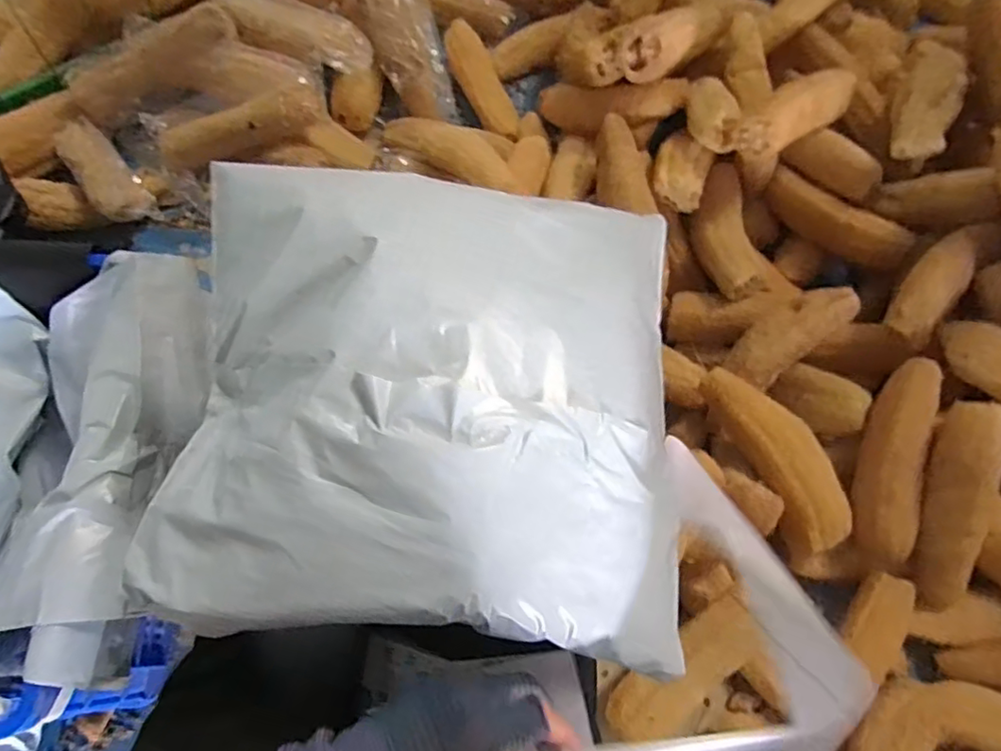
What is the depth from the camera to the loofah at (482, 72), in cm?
102.4
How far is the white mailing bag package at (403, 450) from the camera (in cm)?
33.9
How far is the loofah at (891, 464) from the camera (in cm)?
71.0
